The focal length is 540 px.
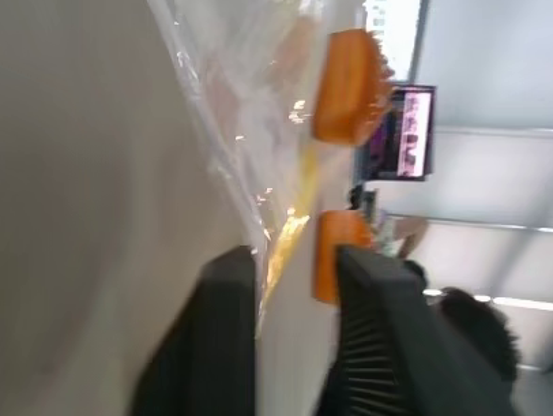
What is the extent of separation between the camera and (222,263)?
0.088 m

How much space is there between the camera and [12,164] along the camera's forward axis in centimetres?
7.3

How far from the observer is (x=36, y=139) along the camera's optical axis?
7.7 cm

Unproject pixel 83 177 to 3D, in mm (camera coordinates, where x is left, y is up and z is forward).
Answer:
(31, 5, 86)

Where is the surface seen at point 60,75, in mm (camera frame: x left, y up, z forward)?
(33, 20, 80)

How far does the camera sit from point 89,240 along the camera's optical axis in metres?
0.088

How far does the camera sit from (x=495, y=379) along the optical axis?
7.0 centimetres

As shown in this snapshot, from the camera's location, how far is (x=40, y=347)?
77 mm

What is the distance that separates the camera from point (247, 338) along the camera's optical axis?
0.071 meters

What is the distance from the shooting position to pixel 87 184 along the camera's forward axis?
87 millimetres

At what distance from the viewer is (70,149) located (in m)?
0.083
